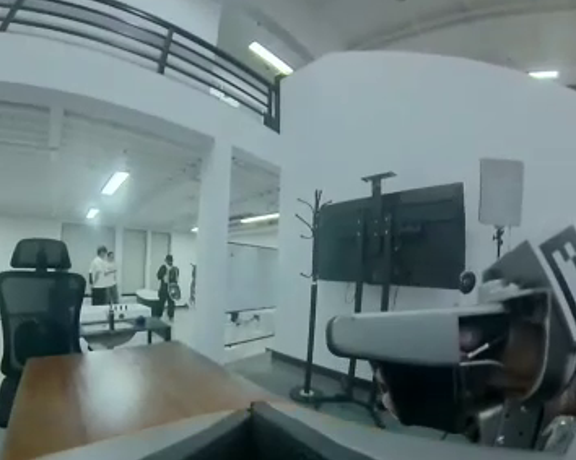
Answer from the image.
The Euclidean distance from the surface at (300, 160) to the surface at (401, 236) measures one hundred sixty-six centimetres.
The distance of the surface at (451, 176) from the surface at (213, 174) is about two hundred eleven centimetres.
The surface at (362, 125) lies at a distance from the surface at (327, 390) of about two hundred sixty-five centimetres.
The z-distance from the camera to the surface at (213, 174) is two hundred thirty-seven centimetres.
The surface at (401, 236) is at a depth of one hundred seventy-eight centimetres.
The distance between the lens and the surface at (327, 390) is one hundred ninety-eight centimetres.
